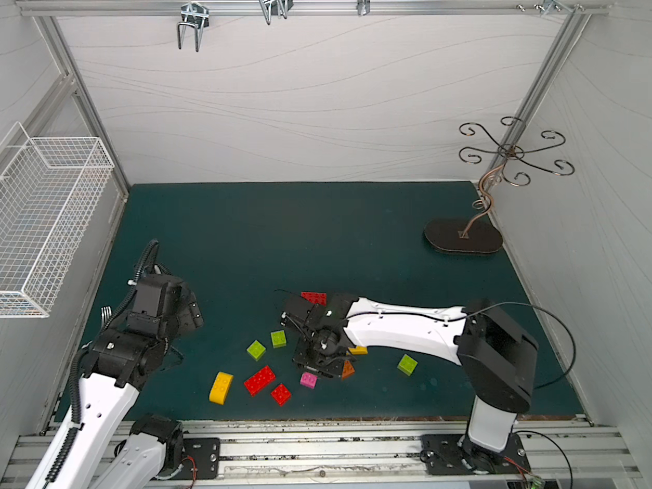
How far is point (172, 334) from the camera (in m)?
0.611
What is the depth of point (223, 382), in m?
0.831
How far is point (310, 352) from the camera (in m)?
0.744
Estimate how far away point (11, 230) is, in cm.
71.6
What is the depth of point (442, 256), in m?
1.076
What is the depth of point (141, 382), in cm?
50.6
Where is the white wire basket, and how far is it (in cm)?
(8, 242), 69.9 cm
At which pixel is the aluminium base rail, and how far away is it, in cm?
(264, 451), 76.2 cm
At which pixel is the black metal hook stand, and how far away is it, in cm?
(450, 234), 110.0 cm
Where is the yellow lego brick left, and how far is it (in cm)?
(223, 381), 83.2 cm
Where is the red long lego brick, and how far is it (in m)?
(257, 383), 0.826 m
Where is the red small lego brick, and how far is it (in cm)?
(281, 394), 81.3 cm
